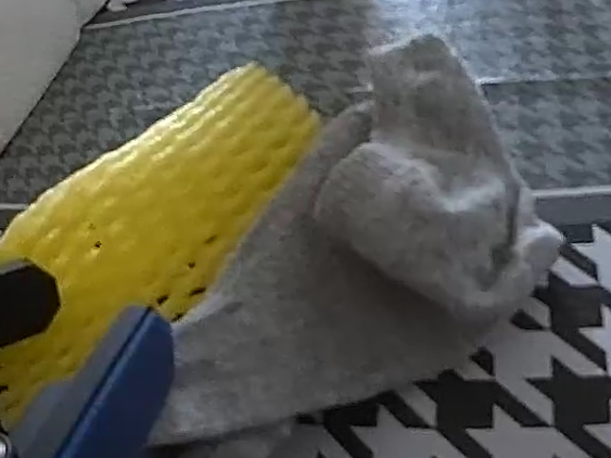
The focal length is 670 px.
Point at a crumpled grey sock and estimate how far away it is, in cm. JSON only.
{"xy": [394, 220], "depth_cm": 12.2}
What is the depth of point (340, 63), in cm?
21.9
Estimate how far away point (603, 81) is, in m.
0.192
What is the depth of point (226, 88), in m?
0.176
